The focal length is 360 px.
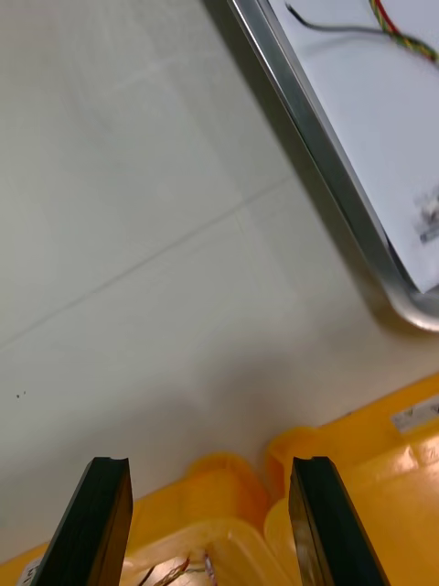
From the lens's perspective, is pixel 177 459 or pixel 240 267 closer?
pixel 240 267

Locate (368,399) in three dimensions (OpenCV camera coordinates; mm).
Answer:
(107, 74, 247)

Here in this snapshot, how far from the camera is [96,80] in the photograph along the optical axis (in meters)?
0.211

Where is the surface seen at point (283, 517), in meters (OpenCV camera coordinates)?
(0.039, 0.122, 0.193)

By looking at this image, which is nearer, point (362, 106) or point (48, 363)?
point (362, 106)

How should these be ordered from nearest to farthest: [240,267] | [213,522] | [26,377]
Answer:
[213,522]
[240,267]
[26,377]

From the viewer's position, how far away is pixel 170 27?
0.667 feet

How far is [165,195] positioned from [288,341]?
124mm

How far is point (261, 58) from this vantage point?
0.198 m

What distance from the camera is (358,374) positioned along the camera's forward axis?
0.244m

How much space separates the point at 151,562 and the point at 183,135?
249 millimetres

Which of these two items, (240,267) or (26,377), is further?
(26,377)

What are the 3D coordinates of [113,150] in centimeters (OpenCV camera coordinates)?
(-6.0, -8.6, 21.9)

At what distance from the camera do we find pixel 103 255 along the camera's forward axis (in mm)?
233

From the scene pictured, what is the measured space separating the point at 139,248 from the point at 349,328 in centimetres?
14.6

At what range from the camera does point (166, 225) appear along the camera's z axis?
0.228m

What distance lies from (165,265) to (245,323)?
0.065 meters

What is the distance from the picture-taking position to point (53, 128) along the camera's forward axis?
0.712 feet

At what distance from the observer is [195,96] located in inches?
8.30

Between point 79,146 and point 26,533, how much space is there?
30.4 centimetres

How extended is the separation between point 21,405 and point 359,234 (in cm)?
26.0

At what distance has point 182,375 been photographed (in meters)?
0.246

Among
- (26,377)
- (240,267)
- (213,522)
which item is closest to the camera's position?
(213,522)
